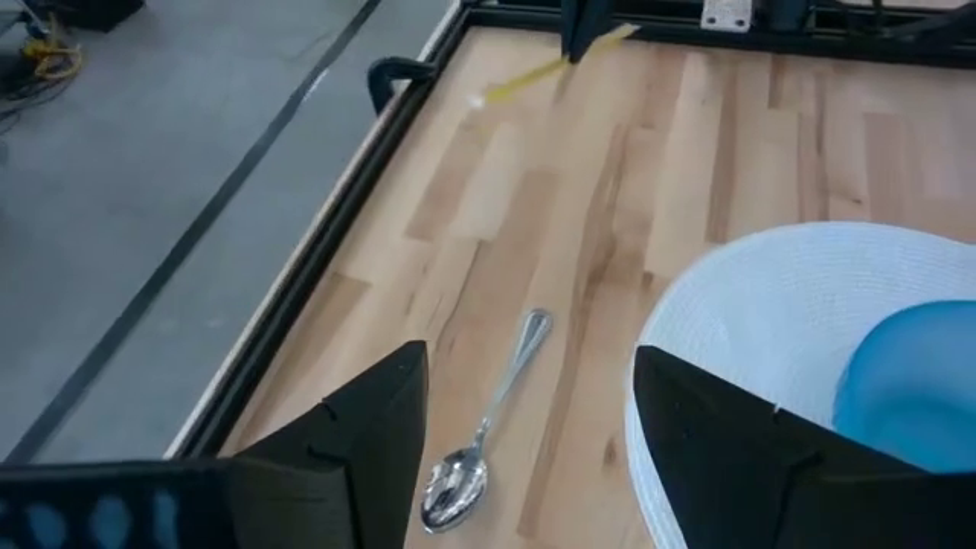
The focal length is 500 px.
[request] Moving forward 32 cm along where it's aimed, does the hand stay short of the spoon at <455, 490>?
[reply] no
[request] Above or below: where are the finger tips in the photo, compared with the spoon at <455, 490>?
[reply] above
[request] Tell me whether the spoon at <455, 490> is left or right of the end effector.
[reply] left
